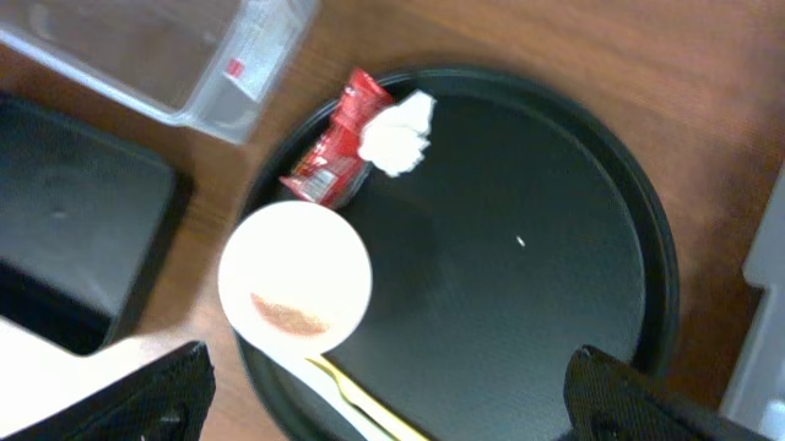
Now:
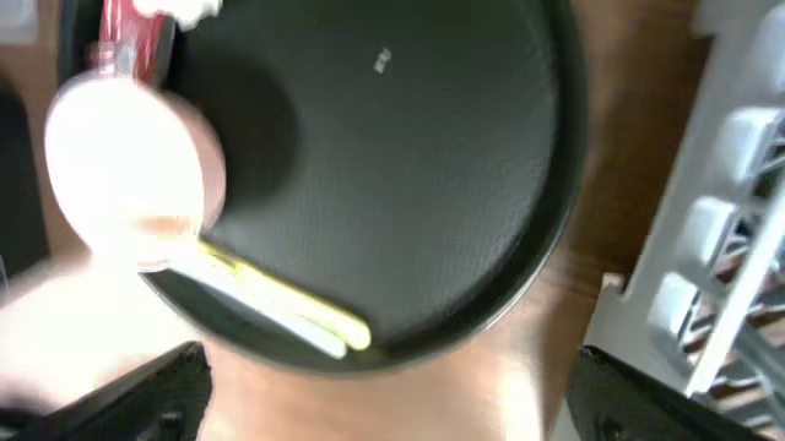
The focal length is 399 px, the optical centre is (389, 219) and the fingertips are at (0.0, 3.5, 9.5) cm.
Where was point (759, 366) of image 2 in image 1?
out of view
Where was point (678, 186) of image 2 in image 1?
[748, 389]
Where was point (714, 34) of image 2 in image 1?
[765, 289]
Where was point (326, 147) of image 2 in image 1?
[456, 291]
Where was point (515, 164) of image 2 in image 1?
[610, 339]
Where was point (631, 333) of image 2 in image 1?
out of view
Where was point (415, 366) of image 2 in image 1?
out of view
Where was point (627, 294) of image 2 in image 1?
out of view
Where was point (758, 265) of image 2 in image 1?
out of view
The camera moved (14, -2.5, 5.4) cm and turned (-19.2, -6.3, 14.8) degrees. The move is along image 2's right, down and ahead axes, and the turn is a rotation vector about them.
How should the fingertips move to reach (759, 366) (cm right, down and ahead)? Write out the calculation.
Match in image 1: out of view, so can't triangulate
Depth ≈ 20.6 cm
Right of the camera ≈ 19.3 cm
Down from the camera ≈ 7.7 cm
Offset = (right, down, depth) - fingertips = (19.3, 7.7, 20.6) - (0.0, 3.5, 9.5) = (19.3, 4.2, 11.1) cm
Is that point where the fingertips would close? no
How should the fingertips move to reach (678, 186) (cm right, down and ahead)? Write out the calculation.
Match in image 1: (748, 389)
Lens distortion: small
With the camera's turn undone = (748, 389) rotated by (19.2, 6.3, -14.8) degrees = (833, 151)
Parallax in x = 833 - 678 = 155 px
Pixels from centre = 833 - 389 = 444 px
Depth = (focal length * move right - pixels from centre * move ahead) / parallax = (399 * 14 - 444 * 5.4) / 155 = (5586 - 2397.6) / 155 = 3188.4 / 155 = 20.6 cm
Right of the camera ≈ 15.1 cm
Down from the camera ≈ -1.7 cm
Offset = (right, down, depth) - fingertips = (15.1, -1.7, 20.6) - (0.0, 3.5, 9.5) = (15.1, -5.2, 11.1) cm
Is that point where the fingertips would close? no
